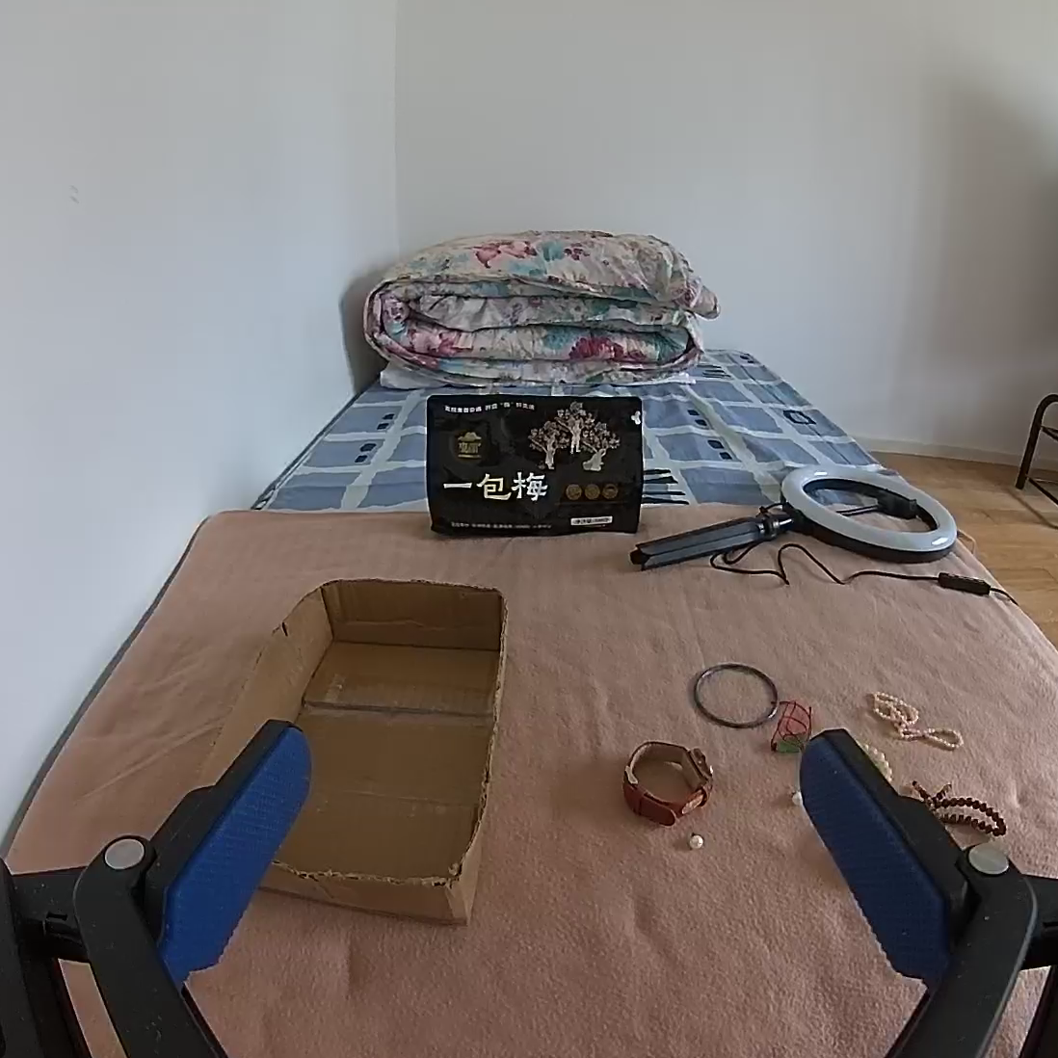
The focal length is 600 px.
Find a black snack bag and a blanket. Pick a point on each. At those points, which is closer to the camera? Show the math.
Black snack bag: at (507, 463), depth ≈ 63.4 cm
Blanket: at (534, 306), depth ≈ 115.9 cm
Compare the depths: 63.4 < 115.9
Closer to the camera: black snack bag
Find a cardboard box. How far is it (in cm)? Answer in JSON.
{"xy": [389, 676], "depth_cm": 46.4}
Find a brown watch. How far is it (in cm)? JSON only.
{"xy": [662, 811], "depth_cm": 34.6}
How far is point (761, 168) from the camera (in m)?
1.36
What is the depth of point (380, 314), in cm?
111.2
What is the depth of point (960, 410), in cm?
173.0
